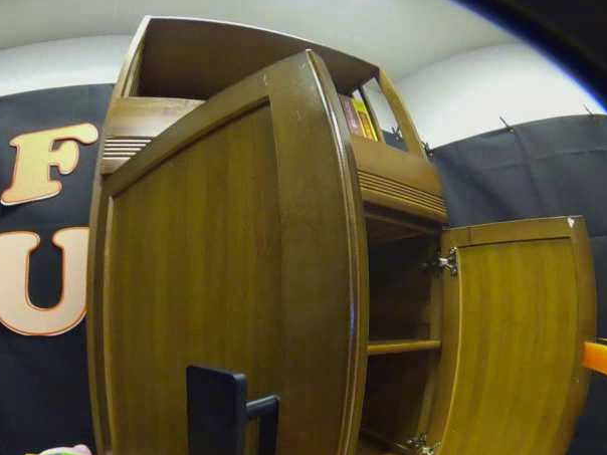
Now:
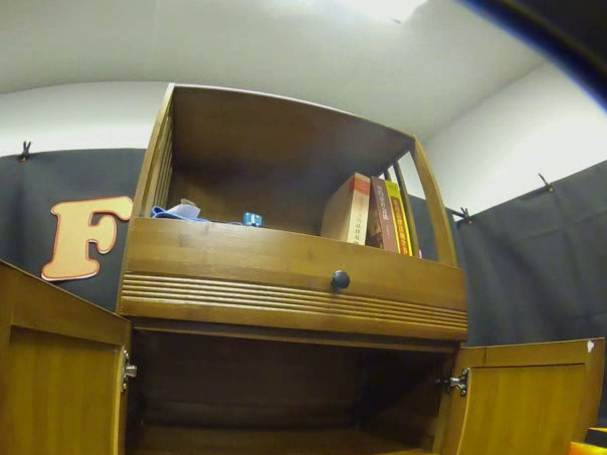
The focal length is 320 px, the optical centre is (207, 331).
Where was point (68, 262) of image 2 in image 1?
[29, 186]
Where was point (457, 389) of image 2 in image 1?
[447, 269]
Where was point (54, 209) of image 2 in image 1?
[13, 141]
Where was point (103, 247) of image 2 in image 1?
[65, 168]
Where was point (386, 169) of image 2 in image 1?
[352, 91]
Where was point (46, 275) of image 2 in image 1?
[5, 200]
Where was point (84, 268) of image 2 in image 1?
[46, 189]
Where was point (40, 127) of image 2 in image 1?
[0, 78]
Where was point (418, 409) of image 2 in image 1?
[409, 297]
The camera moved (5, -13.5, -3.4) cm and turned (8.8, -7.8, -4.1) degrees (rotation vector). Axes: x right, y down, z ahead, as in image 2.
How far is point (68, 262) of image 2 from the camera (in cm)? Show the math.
In image 1: (29, 186)
Lens distortion: too large to triangulate
Depth ≈ 87.3 cm
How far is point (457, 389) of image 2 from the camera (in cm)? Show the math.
In image 1: (447, 269)
Lens distortion: too large to triangulate
Depth ≈ 41.6 cm
